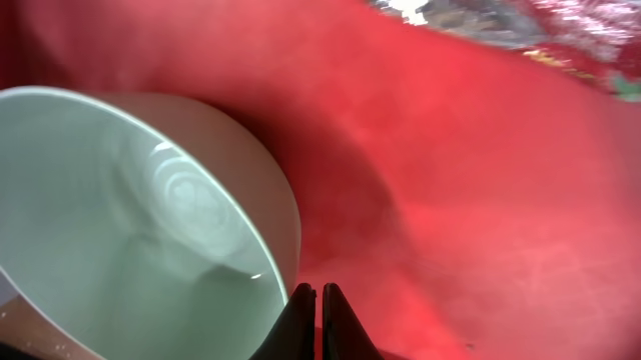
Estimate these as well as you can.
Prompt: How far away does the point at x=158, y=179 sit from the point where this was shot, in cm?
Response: 13.9

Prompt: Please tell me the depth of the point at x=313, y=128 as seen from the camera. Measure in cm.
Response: 11.5

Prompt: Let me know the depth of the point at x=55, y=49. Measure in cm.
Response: 12.8

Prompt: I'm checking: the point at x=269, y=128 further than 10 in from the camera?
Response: no

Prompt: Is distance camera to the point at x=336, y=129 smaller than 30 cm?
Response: yes

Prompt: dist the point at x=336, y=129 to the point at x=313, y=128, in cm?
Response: 0.8

